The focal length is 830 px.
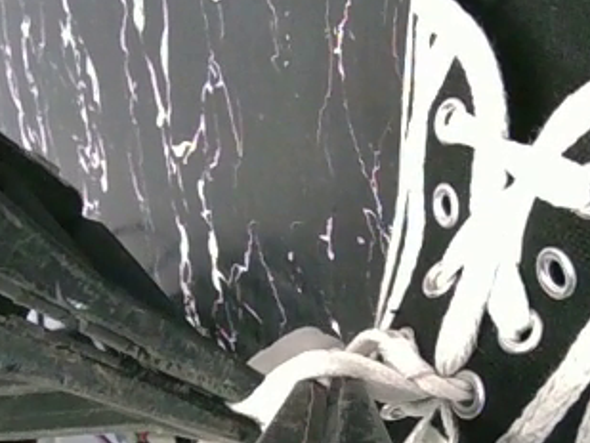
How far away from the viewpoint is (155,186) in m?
0.422

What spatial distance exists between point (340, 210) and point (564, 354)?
6.09 inches

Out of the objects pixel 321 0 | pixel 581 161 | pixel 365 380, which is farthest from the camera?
pixel 321 0

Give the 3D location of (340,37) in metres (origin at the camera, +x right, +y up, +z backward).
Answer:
(0.015, 0.055, -0.258)

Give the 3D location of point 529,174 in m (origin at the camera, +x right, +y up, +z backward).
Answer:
(0.038, 0.008, -0.133)

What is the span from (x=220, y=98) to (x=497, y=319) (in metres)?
0.216

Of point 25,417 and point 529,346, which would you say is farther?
point 25,417

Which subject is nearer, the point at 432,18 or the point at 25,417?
the point at 432,18

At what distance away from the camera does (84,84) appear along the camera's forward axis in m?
0.479

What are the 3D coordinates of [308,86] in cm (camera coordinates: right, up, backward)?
(0.5, 4.4, -28.0)

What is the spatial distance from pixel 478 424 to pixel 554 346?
2.1cm

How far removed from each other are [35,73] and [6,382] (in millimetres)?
444

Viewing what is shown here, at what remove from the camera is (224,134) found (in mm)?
343

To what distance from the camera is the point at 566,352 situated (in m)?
0.130

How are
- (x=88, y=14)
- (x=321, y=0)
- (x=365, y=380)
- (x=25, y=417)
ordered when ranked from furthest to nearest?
(x=88, y=14) → (x=321, y=0) → (x=25, y=417) → (x=365, y=380)

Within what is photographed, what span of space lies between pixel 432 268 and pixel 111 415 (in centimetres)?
7.1

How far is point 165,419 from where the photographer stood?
0.147m

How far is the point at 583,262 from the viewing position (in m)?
0.126

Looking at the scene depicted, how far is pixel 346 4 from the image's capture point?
0.251 m

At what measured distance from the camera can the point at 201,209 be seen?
0.382 m

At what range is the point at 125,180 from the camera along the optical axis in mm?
462

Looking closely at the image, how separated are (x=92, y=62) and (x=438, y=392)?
35.7 cm

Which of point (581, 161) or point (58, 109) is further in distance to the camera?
point (58, 109)
